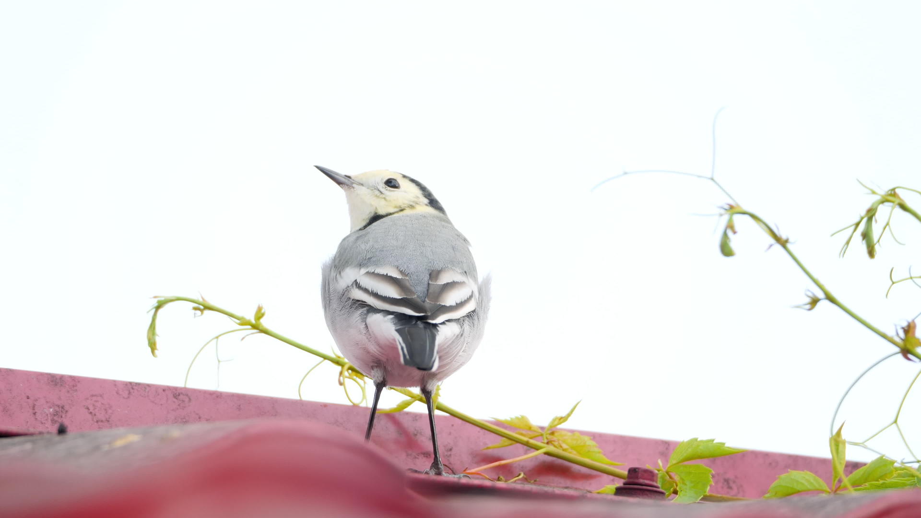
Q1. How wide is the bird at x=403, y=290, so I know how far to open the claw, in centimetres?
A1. 4cm

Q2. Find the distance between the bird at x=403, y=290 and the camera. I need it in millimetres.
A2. 335mm

